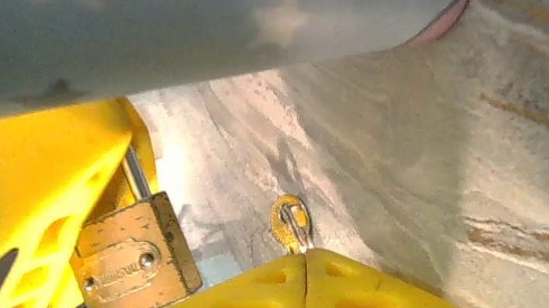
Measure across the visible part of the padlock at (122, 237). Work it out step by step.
True span ≈ 2.8 cm
Opposite edges: (71, 259), (175, 215)
Apparent span = √((175 - 71)² + (259 - 215)²) = 113 px
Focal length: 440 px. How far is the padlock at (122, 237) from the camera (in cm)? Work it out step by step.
Depth = focal length · true span / apparent span = 440 · 2.8 / 113 = 10.9 cm
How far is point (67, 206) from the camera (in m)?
0.10
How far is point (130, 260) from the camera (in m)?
0.10
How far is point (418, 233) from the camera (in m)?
0.08
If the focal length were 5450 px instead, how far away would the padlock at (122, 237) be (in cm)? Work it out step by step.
Depth = focal length · true span / apparent span = 5450 · 2.8 / 113 = 135.0 cm
